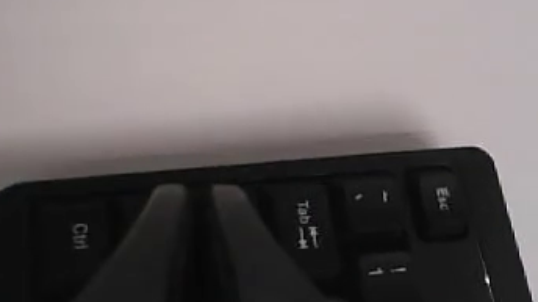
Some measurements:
How far is the keyboard at 402,240 from the end of the gripper fingers, in mm?

94 mm

